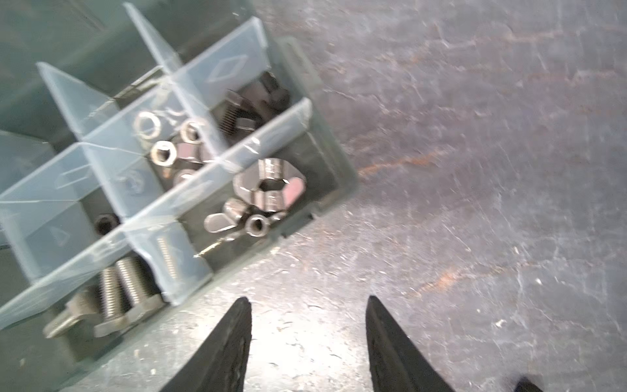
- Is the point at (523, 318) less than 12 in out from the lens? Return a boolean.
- True
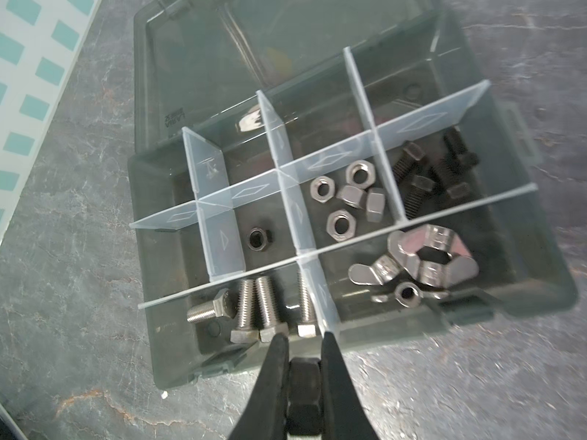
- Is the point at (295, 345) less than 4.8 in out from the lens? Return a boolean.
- False
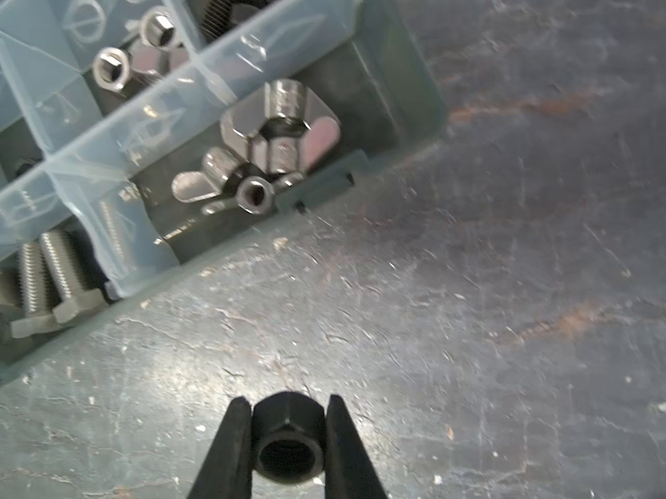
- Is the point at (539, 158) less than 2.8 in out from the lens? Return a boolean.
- False
